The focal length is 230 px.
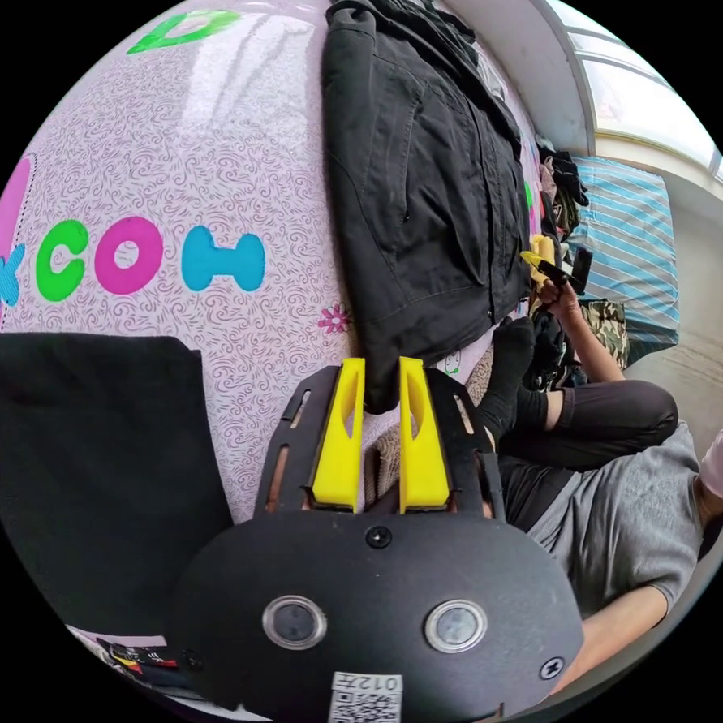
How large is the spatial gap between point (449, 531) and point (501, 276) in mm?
430

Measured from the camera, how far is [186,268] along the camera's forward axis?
0.089m

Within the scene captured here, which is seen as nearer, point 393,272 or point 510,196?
point 393,272

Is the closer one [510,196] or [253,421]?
[253,421]

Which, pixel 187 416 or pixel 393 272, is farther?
pixel 393 272

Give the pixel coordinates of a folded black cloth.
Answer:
(83, 455)

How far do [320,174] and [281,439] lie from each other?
6.29 inches

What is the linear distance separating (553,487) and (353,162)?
1.678 feet

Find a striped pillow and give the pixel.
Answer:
(627, 237)

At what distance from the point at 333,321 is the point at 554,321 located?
2.806 ft

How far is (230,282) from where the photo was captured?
10.8 cm

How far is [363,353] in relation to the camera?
17.4 centimetres

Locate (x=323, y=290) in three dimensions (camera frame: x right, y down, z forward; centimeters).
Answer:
(-2.6, -4.8, 14.9)

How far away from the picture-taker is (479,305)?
0.301 m

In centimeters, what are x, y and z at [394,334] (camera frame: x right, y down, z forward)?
(2.7, -2.2, 18.2)

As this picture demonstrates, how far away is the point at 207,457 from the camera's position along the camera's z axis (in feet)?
0.327

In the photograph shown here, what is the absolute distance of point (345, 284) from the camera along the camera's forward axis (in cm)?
15.9

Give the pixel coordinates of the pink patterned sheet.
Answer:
(222, 171)

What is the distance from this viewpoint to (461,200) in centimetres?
20.2

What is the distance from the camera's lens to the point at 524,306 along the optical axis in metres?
0.594
